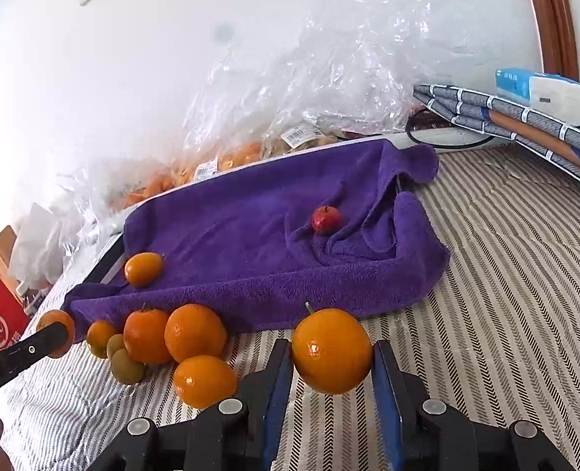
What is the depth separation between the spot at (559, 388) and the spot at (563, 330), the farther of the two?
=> 2.1 cm behind.
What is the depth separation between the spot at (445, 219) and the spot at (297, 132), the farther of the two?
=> 19.2 cm behind.
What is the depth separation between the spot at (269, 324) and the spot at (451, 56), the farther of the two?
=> 6.4 cm behind.
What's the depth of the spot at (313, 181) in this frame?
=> 32.9 cm from the camera.
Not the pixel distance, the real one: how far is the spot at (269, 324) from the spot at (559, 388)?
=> Straight line: 16.9 cm.
